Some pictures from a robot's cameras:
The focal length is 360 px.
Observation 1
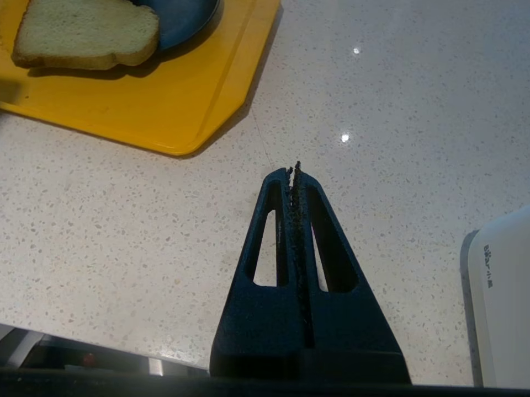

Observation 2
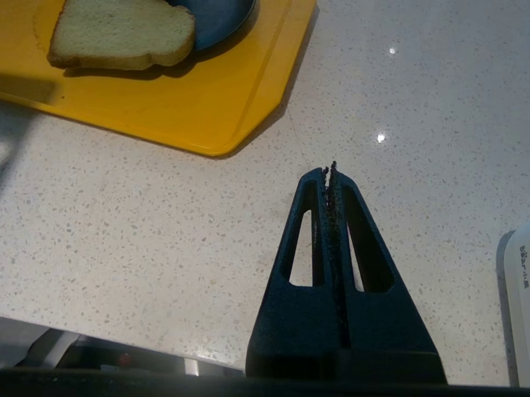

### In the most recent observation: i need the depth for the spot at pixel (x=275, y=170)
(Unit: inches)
The spot at pixel (x=275, y=170) is at a depth of 13.0 inches.

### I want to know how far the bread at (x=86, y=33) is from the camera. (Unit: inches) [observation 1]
Looking through the camera, the bread at (x=86, y=33) is about 13.0 inches away.

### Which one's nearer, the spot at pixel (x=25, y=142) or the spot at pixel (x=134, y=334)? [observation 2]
Checking the spot at pixel (x=25, y=142) against the spot at pixel (x=134, y=334), the one with less depth is the spot at pixel (x=134, y=334).

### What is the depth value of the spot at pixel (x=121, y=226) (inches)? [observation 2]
Looking through the camera, the spot at pixel (x=121, y=226) is about 12.2 inches away.

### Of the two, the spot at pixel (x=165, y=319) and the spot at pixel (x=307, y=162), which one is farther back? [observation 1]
Looking at the spot at pixel (x=165, y=319) and the spot at pixel (x=307, y=162), the one further back is the spot at pixel (x=307, y=162).

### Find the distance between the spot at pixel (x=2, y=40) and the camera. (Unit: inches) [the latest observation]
The spot at pixel (x=2, y=40) appears at a camera distance of 15.5 inches.

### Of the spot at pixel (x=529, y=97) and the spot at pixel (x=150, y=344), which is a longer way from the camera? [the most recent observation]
Checking the spot at pixel (x=529, y=97) against the spot at pixel (x=150, y=344), the farther from the camera turns out to be the spot at pixel (x=529, y=97).

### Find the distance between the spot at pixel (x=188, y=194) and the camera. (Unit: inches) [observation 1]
The camera sees the spot at pixel (x=188, y=194) at a depth of 12.4 inches.

